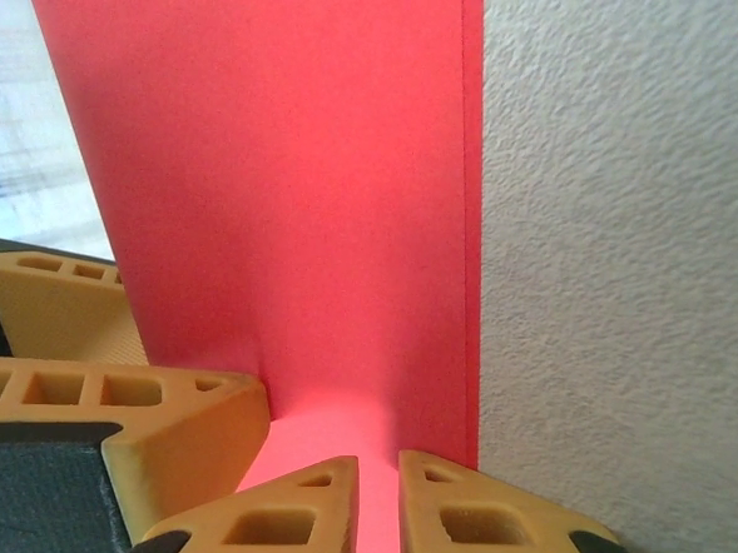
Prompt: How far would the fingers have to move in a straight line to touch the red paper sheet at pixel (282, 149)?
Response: Roughly 6 centimeters.

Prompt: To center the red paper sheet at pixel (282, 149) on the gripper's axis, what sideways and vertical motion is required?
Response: Left: 2 centimeters; up: 6 centimeters.

